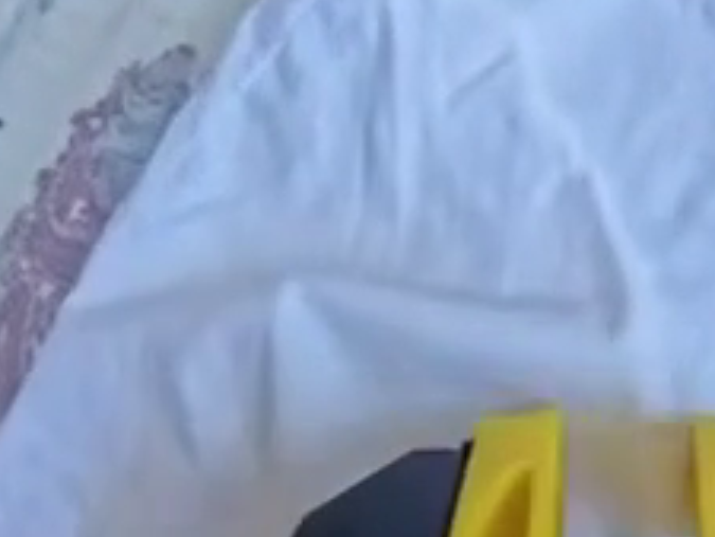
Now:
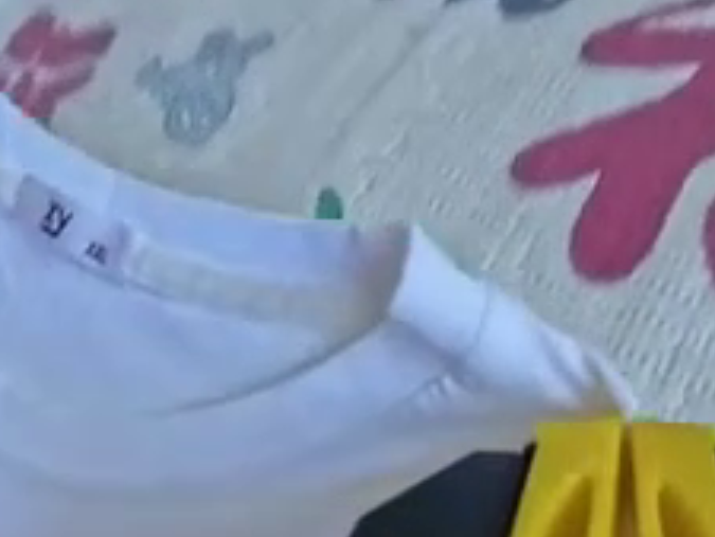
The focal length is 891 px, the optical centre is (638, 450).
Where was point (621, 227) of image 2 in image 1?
out of view
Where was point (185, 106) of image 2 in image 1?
out of view
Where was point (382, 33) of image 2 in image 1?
out of view
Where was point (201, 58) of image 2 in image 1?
out of view
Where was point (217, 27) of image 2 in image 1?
out of view
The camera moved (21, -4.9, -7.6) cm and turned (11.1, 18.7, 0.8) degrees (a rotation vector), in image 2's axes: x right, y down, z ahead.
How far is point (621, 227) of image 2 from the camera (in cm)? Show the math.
Same point in image 1: out of view, so can't triangulate
Depth: about 26.6 cm
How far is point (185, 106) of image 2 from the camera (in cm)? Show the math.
Same point in image 1: out of view, so can't triangulate
Depth: about 29.5 cm
